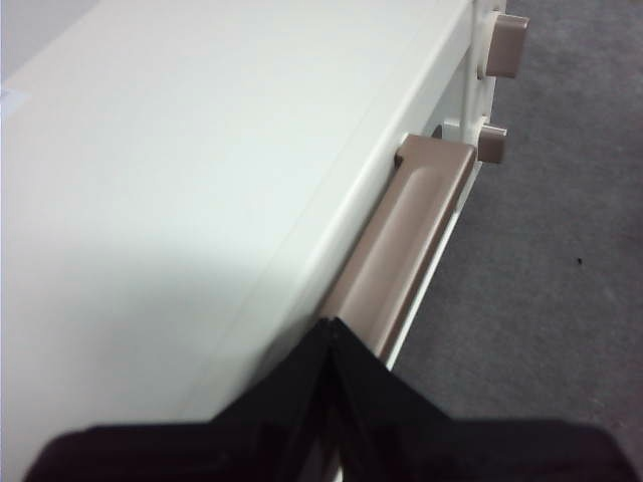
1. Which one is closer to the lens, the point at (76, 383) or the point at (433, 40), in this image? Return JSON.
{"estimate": "point at (76, 383)"}
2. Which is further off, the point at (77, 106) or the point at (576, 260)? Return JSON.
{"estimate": "point at (576, 260)"}
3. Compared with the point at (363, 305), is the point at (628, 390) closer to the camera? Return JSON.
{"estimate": false}
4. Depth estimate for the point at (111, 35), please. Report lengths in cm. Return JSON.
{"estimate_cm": 21.4}
